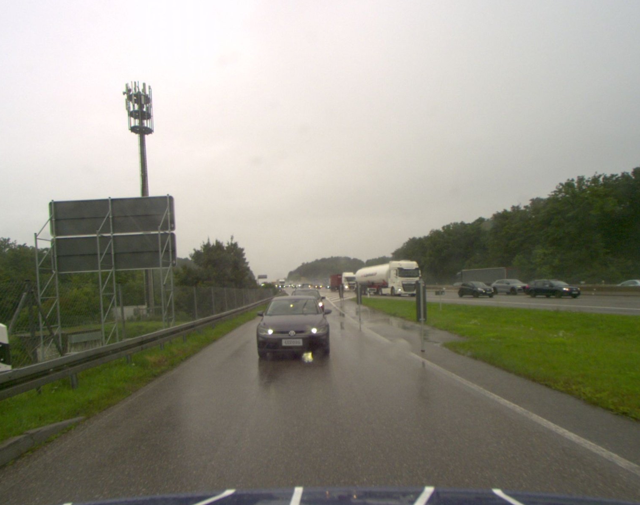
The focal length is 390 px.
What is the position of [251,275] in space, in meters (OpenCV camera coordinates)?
(-7.14, 2.38, 38.83)

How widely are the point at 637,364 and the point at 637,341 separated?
181 inches

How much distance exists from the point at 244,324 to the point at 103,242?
7.74 metres

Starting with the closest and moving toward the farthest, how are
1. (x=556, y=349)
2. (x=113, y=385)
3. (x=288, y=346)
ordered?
(x=113, y=385) < (x=288, y=346) < (x=556, y=349)

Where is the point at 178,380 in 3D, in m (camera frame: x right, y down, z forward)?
(-2.89, 2.58, 7.41)

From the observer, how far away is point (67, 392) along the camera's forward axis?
5.77m

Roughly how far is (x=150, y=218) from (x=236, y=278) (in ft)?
72.5

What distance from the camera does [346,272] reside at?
79438mm

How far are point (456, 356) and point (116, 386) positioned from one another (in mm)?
7261

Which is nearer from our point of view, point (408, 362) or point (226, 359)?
point (408, 362)

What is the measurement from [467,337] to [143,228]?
11.4 m

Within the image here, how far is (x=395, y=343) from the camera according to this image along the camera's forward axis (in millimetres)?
11354

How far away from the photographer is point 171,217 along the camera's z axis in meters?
13.7

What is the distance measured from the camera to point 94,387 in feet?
20.9

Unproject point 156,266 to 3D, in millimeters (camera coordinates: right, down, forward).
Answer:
(-5920, 517, 13564)

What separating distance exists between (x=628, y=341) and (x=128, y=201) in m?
16.2

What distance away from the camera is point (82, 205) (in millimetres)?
13641

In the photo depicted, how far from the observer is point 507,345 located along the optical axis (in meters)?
9.70

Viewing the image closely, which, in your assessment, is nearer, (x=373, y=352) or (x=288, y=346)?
(x=288, y=346)

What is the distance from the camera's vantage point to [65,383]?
16.7 ft

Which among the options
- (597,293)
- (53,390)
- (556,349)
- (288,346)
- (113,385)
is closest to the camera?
(53,390)

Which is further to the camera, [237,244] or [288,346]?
[237,244]

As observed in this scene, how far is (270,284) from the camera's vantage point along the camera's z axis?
52191 mm
